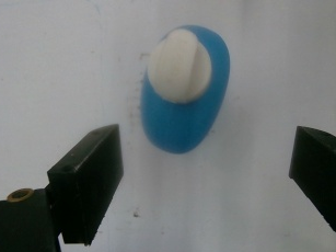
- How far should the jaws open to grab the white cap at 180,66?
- Best guess: 31 millimeters.
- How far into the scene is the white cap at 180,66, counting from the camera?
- 110 millimeters or so.
